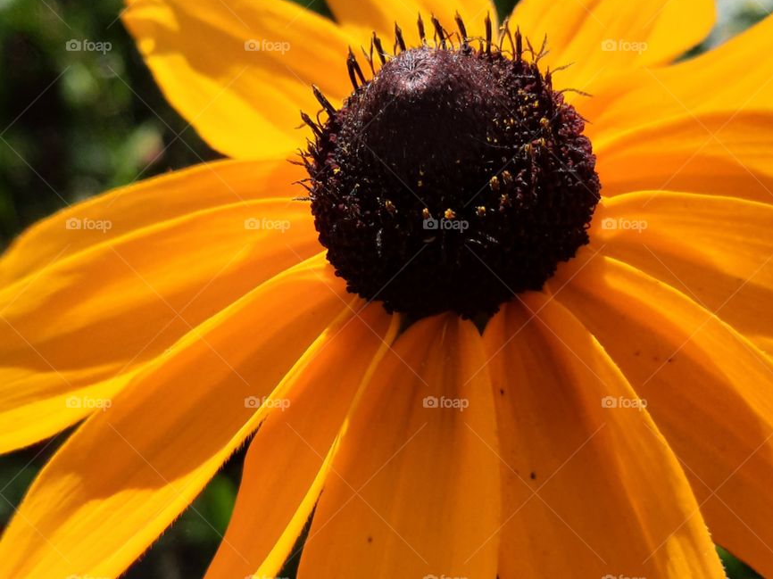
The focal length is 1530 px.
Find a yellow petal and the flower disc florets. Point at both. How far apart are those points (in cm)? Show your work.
Yellow petal: pixel (231, 574), depth ≈ 9.2 cm
Flower disc florets: pixel (452, 176), depth ≈ 9.3 cm
Offset in the image plane ≈ 2.8 cm
Depth offset = 9.3 - 9.2 = 0.1 cm
Distance = sqrt(offset in the image plane^2 + depth offset^2) = sqrt(2.8^2 + 0.1^2) = 2.8 cm
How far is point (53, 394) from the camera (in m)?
0.102
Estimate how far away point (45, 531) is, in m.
0.097
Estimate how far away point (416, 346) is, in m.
0.097
